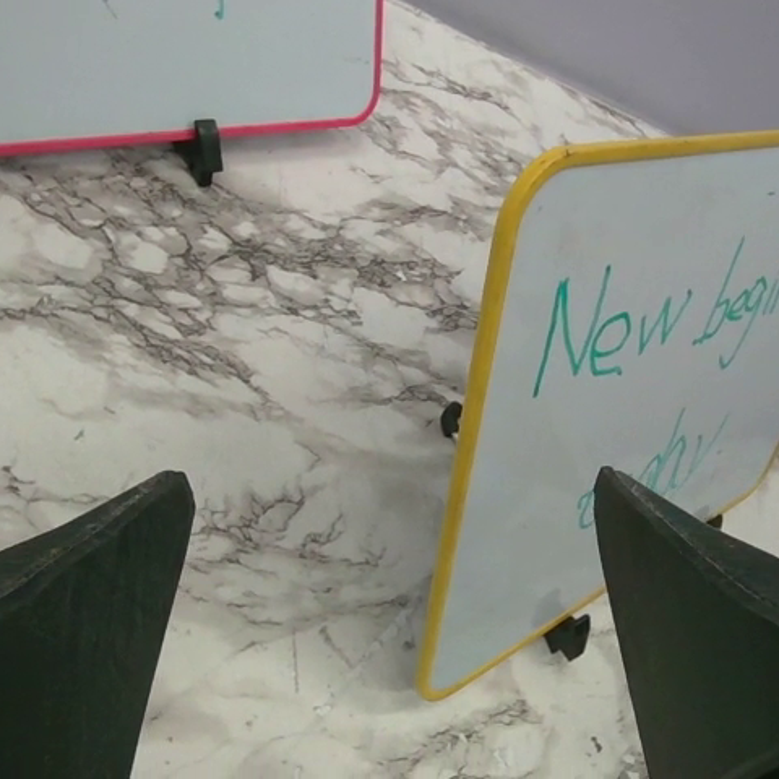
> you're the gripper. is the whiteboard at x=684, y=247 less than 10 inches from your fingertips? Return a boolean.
true
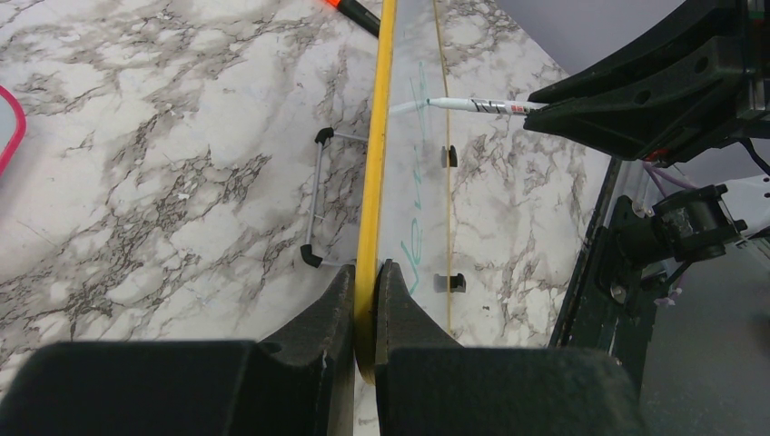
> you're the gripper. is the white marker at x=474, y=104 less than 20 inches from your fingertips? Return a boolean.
true
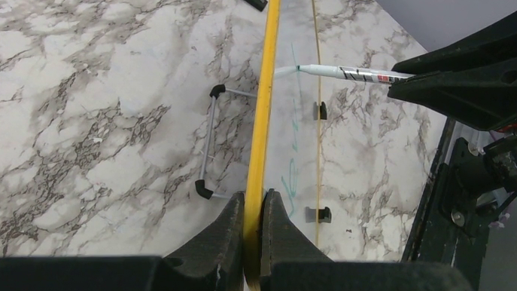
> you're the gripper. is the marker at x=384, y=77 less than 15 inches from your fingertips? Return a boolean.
true
